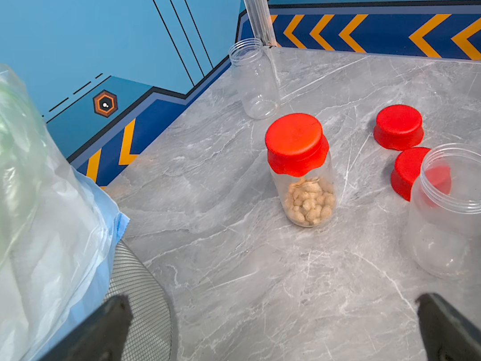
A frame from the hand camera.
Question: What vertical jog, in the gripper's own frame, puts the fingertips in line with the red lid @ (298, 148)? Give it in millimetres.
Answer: down by 60

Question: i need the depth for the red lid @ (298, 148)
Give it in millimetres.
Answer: 313

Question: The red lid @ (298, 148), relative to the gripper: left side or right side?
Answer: right

